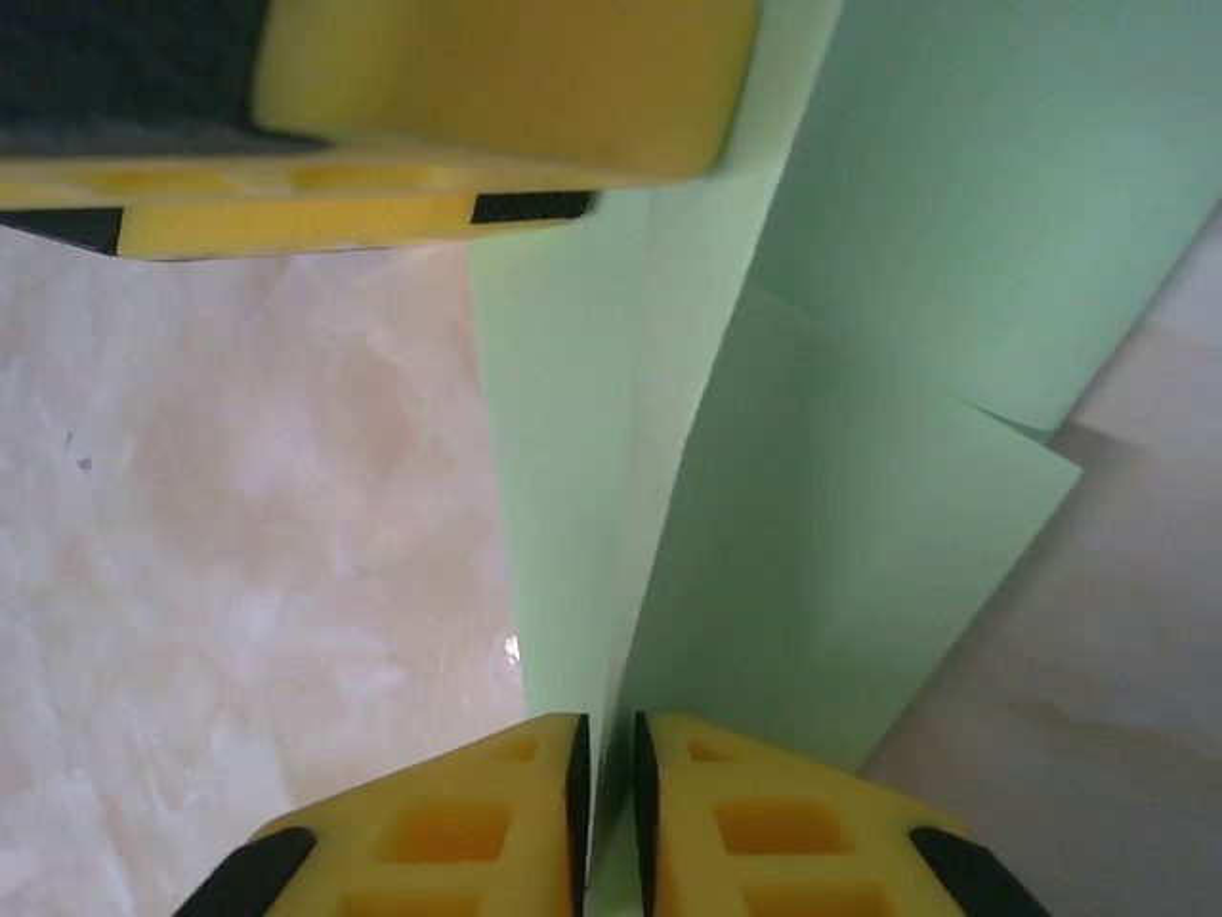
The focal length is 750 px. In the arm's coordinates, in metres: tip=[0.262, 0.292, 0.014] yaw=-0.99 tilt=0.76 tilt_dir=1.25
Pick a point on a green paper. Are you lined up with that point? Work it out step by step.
Green paper: pixel (1003, 176)
Where the gripper would land if it went straight down: (616, 750)
Error right in the picture ≈ 0.047 m
Error up in the picture ≈ 0.060 m
Picture right, in the arm's axes = (cos(yaw), sin(yaw)) = (cos(-0.99), sin(-0.99)) = (0.549, -0.836)
Picture up, in the arm's axes = (-sin(yaw), cos(yaw)) = (0.836, 0.549)
Move = error right × picture right + error up × picture up = 0.047 × (0.549, -0.836) + 0.060 × (0.836, 0.549) = (0.076, -0.006) m
New position = tip + move = (0.262, 0.292) + (0.076, -0.006) = (0.338, 0.286) m
Length of the move = √(0.076² + (-0.006)²) = 0.076 m
Lined up (within 0.02 m)? 0.076 ≥ 0.02, so no
